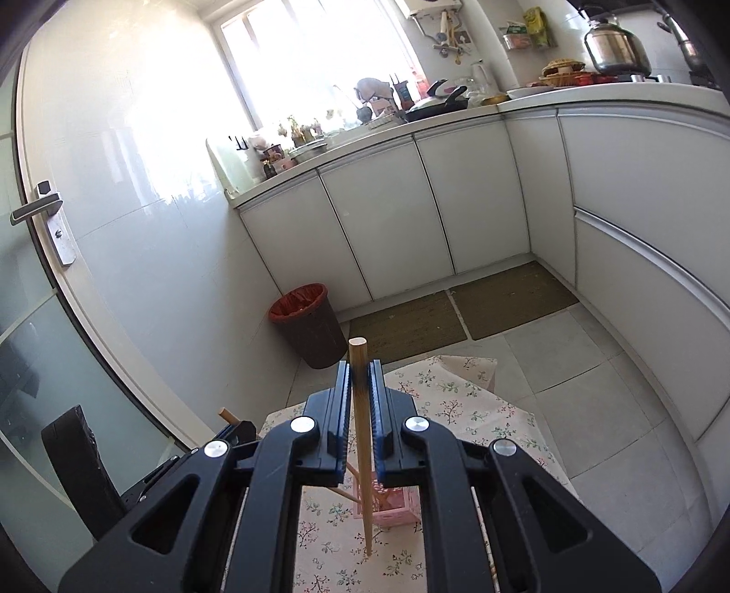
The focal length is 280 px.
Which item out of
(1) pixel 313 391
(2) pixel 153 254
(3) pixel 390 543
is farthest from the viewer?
(1) pixel 313 391

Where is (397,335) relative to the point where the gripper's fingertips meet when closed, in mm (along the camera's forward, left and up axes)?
(1058, -157, -107)

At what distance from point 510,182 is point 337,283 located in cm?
90.3

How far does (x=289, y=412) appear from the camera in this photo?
2.148 ft

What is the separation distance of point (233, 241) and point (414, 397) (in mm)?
915

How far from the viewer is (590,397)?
571 mm

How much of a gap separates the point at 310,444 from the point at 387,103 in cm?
160.7

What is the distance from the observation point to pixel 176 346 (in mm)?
641

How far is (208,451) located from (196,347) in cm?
78.9

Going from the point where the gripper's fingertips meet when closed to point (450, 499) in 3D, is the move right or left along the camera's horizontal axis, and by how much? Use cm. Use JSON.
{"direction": "right", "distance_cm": 2.0}

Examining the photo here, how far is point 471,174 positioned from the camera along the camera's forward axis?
3.288 ft

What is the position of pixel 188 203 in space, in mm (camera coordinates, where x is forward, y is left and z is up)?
(810, 600, 345)

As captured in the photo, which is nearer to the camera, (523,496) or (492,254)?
(523,496)

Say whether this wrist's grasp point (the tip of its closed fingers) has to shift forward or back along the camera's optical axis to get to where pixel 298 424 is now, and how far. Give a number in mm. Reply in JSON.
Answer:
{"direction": "back", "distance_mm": 48}

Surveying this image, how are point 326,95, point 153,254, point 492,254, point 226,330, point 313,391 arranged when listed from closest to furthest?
point 153,254 < point 226,330 < point 313,391 < point 492,254 < point 326,95

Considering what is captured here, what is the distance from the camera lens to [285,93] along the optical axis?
1.360 meters

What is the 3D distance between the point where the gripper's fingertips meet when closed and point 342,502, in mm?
427

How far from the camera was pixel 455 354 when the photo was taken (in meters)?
0.966

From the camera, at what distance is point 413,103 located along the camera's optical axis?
1274 millimetres

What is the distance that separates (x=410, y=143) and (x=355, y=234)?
44.7 centimetres

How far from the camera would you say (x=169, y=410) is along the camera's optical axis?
44.0cm

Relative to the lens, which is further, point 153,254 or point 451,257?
point 451,257

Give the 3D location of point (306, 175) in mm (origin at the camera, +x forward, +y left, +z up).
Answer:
(1039, 216, 508)

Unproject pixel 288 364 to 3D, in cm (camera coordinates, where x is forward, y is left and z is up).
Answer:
(119.3, 31.7, -27.7)

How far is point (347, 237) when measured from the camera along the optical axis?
3.848 feet

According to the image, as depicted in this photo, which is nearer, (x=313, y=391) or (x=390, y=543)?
(x=390, y=543)

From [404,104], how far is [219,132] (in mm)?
1002
